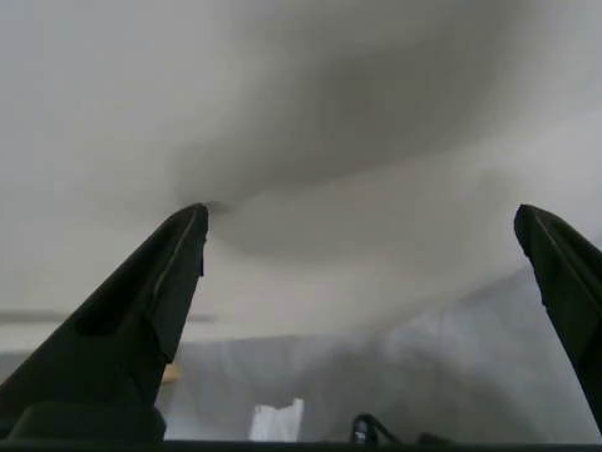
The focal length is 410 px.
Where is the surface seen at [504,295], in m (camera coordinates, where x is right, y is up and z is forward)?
(0.328, -0.112, 0.637)

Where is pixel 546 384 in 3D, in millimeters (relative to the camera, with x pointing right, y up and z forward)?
(367, -238, 587)

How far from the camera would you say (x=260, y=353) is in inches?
34.02

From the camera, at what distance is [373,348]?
0.734 metres

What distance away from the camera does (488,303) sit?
650mm

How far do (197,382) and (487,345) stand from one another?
2.013ft

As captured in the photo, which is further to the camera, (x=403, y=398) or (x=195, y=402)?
(x=195, y=402)

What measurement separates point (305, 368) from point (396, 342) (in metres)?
0.194

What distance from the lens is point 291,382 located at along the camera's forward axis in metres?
0.808

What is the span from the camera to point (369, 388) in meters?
0.720

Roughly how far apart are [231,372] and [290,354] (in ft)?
0.509

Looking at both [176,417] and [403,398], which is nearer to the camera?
[403,398]

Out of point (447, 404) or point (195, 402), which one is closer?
point (447, 404)

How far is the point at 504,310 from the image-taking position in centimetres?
63.6

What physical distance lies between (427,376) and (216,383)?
46.5 centimetres

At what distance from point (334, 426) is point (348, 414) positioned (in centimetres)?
3.6

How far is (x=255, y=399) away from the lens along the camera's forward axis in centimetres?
85.4

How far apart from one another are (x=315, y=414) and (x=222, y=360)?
0.246 m

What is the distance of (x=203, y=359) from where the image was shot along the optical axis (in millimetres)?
919

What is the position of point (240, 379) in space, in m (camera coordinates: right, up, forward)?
(-0.127, -0.325, 0.881)

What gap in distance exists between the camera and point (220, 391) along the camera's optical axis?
901 millimetres
